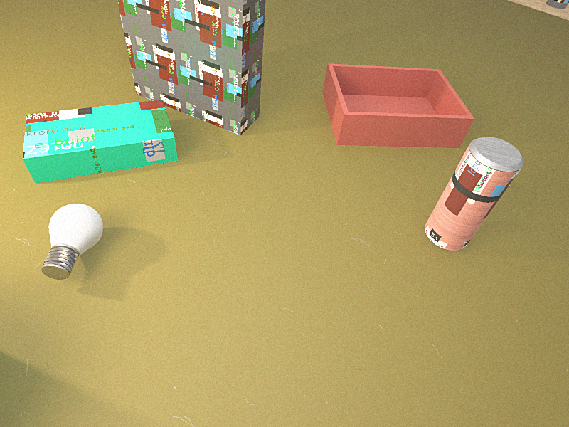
1. The bin at [394, 98]: how much farther than the can at [473, 191]? Use inches. A rough figure will do.
about 12 inches
2. Which lies at the greater depth: pixel [386, 408] or the box at [97, 140]?
the box at [97, 140]
3. Give me the range from the camera to the bulb at [70, 238]. Use inches. A rough figure will do.
about 15 inches
4. Quick one: depth of pixel [190, 25]? Use inches. A rough figure will do.
about 20 inches
5. How far does the camera sit from pixel [241, 75]? Use inches. A rough figure will do.
about 20 inches
